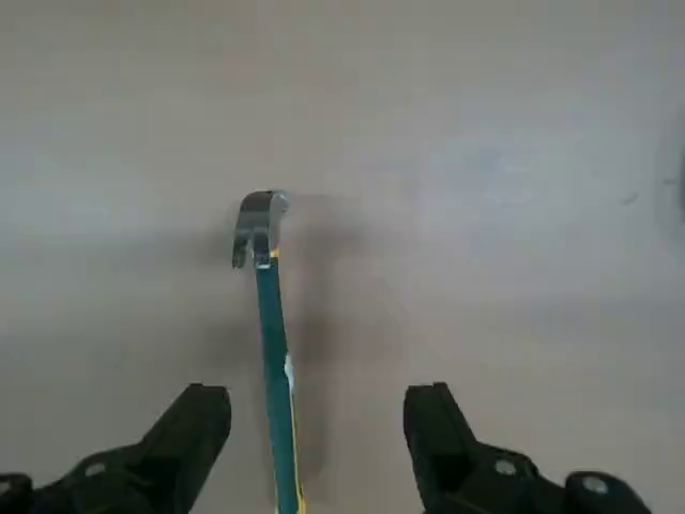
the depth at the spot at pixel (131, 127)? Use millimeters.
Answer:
340
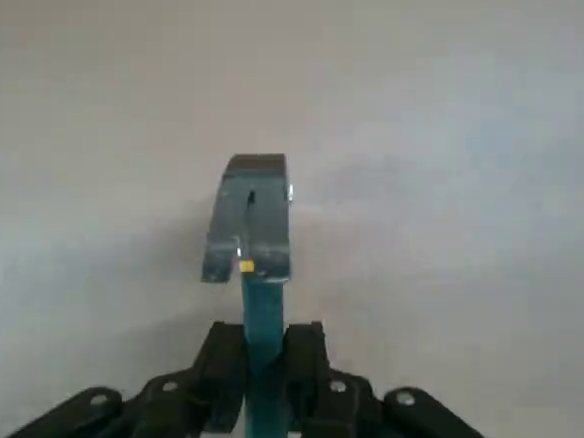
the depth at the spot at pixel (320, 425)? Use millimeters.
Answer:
84
